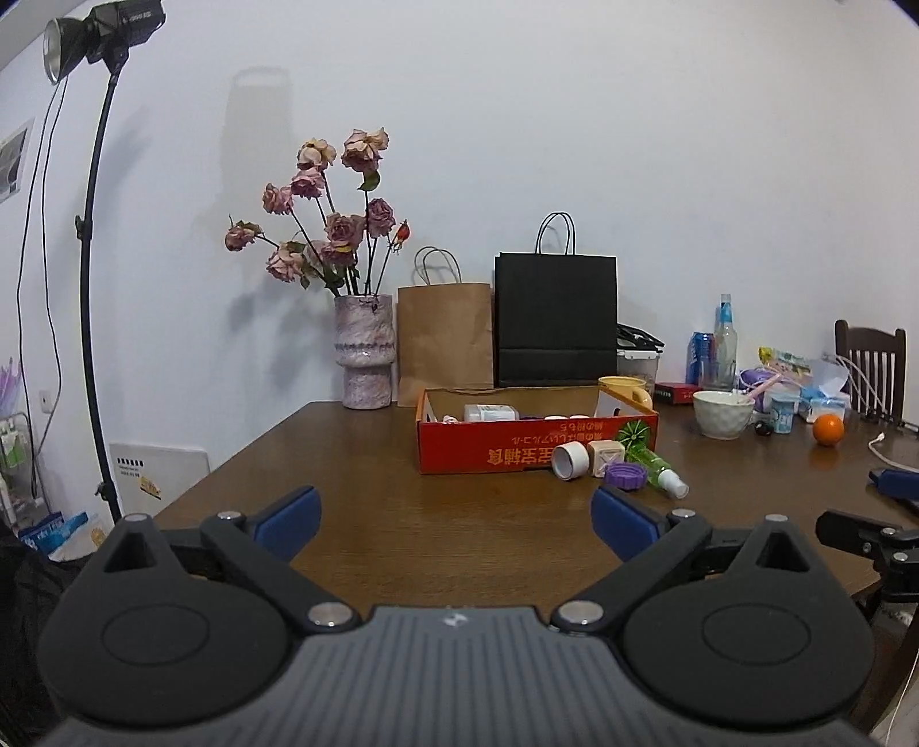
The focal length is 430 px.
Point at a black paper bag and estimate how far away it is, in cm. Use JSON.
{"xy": [553, 301], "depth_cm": 85.5}
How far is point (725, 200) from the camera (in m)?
0.903
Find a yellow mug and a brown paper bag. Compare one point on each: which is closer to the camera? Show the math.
Yellow mug: at (636, 385), depth ~ 74.8 cm
Brown paper bag: at (445, 322), depth ~ 91.2 cm
Compare the depths: 74.8 < 91.2
Answer: yellow mug
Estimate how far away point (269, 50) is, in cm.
84.1
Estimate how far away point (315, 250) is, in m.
0.808
